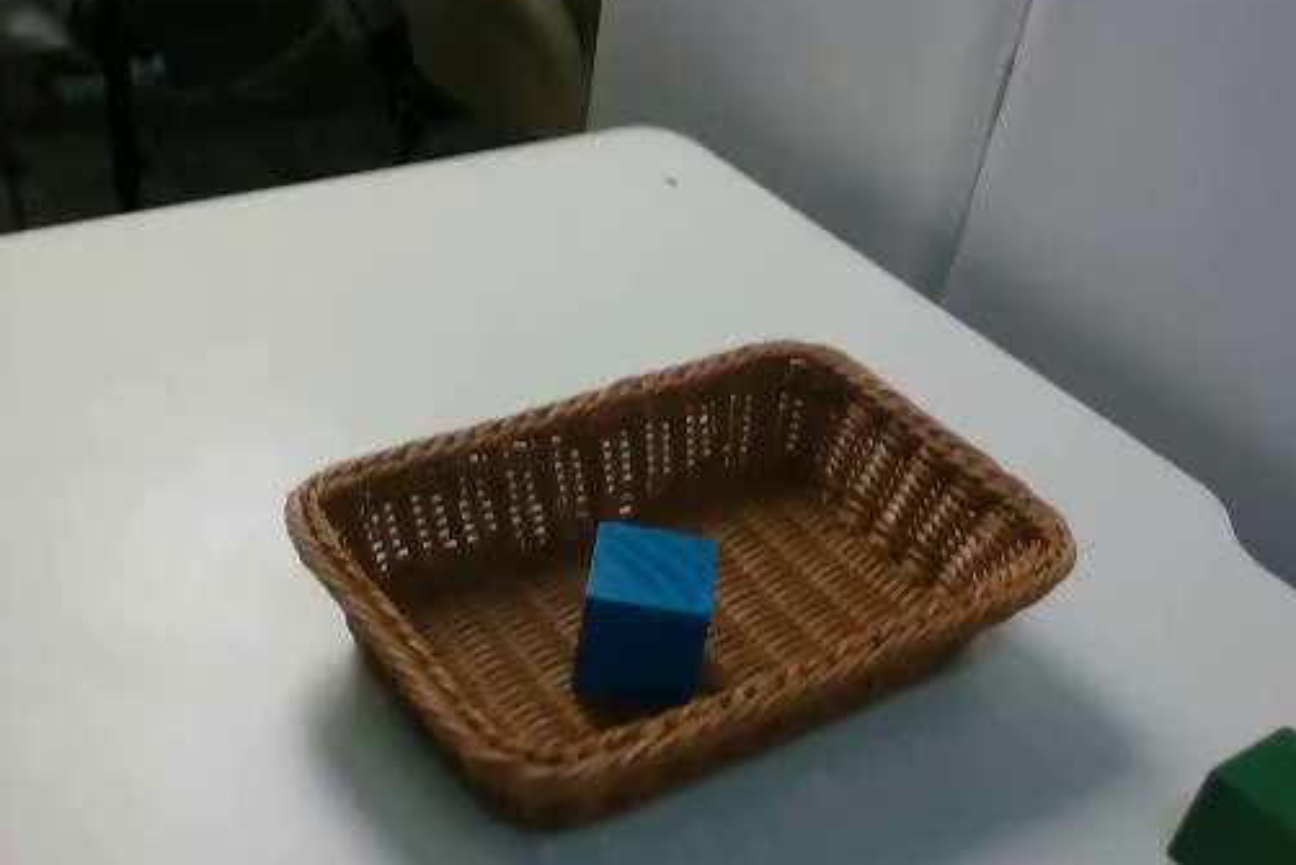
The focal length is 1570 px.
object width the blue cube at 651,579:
5 centimeters.
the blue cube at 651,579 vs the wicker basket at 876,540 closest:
The blue cube.
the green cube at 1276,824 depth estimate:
58 centimeters.
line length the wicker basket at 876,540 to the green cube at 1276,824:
23 centimeters.
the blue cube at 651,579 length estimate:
7 centimeters.
